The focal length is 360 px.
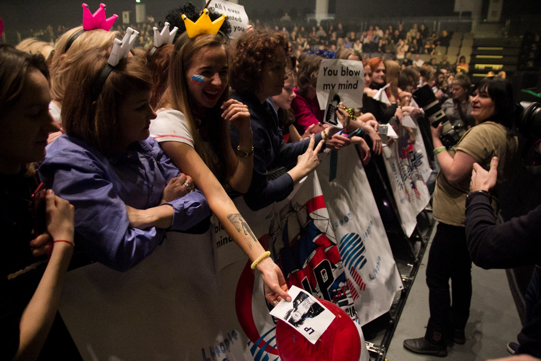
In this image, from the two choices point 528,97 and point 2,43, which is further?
point 528,97

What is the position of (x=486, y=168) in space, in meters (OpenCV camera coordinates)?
(1.37, -0.08, 2.29)

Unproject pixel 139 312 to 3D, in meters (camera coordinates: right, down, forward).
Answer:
(-0.47, 0.48, 1.31)

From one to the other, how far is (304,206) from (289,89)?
1009 mm

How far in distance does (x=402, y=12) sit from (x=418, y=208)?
303 inches

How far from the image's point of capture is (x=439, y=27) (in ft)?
31.9

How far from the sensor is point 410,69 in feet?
20.0

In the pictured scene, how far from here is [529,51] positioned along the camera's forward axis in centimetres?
807

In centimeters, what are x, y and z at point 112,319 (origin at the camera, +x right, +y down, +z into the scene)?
(-54, 48, 124)

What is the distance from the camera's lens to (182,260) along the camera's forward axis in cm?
146

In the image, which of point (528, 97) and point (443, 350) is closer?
point (443, 350)

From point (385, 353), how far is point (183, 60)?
225cm

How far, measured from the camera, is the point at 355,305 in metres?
2.54

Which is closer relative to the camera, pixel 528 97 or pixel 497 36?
pixel 528 97

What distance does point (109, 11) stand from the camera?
10.1 ft

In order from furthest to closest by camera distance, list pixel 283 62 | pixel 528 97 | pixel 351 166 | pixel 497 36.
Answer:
pixel 497 36 → pixel 528 97 → pixel 351 166 → pixel 283 62

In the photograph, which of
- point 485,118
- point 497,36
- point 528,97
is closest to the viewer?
point 485,118

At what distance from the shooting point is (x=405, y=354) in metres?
2.52

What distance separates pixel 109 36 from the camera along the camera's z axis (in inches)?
55.9

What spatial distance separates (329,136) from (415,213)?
2123mm

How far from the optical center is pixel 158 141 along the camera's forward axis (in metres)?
1.49

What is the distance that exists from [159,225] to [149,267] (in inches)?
7.1

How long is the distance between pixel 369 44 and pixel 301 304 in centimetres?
1019
